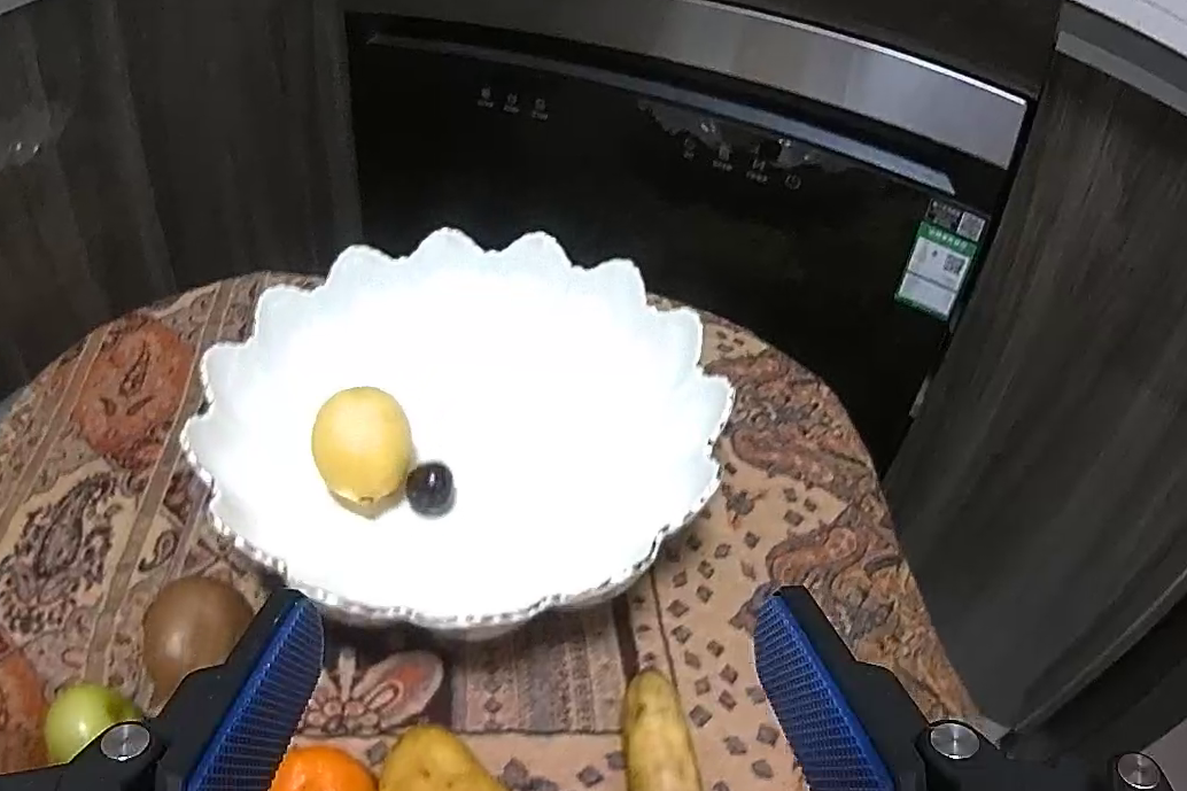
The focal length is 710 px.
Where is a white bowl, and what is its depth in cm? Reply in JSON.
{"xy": [568, 405], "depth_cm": 42.8}
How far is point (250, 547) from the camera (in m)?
0.286
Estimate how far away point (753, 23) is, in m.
0.415
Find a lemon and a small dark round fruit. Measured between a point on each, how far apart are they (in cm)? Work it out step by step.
Lemon: at (357, 436), depth ≈ 35.6 cm
Small dark round fruit: at (427, 488), depth ≈ 36.1 cm
Gap in the image plane ≈ 4.5 cm
Depth gap = 36.1 − 35.6 = 0.5 cm
Distance = √(gap in the image plane² + depth gap²) = √(4.5² + 0.5²) = 4.5 cm
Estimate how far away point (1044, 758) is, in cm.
57.0
